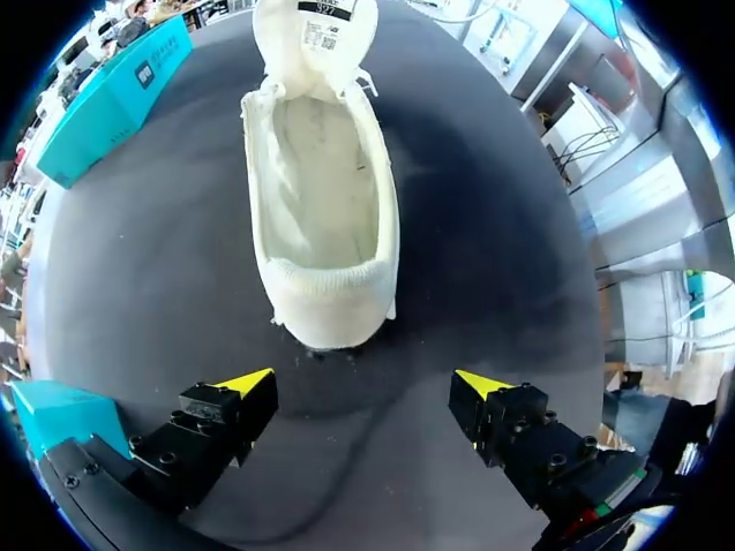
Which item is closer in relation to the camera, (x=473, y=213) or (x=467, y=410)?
(x=467, y=410)

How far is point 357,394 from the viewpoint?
0.178m

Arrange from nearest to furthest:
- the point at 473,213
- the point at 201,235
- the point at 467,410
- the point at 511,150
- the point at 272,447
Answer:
the point at 467,410
the point at 272,447
the point at 201,235
the point at 473,213
the point at 511,150

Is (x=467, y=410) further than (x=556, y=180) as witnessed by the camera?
No

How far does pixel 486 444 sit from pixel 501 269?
0.612 feet

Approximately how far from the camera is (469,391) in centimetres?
8.4

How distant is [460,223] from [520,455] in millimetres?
208

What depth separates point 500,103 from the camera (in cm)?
27.8

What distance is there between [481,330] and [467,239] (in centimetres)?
8.5

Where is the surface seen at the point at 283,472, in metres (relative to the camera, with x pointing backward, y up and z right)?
(-0.155, -0.175, -0.075)

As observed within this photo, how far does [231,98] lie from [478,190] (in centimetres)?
34.4

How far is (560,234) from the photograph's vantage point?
23.3 centimetres

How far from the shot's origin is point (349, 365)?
183 mm

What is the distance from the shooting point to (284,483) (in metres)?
0.152

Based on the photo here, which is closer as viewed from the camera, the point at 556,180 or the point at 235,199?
the point at 235,199

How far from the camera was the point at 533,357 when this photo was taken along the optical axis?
197 mm

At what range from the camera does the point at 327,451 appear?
0.165m

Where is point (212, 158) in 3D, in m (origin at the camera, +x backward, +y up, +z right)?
(-0.210, 0.132, -0.172)

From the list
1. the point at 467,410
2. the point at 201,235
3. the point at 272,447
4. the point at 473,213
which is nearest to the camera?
the point at 467,410

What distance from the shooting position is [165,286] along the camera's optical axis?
0.584 ft

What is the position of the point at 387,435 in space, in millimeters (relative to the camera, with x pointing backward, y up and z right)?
(-173, -133, 17)

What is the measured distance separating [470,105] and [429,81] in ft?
0.231

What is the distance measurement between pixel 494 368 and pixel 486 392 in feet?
0.482
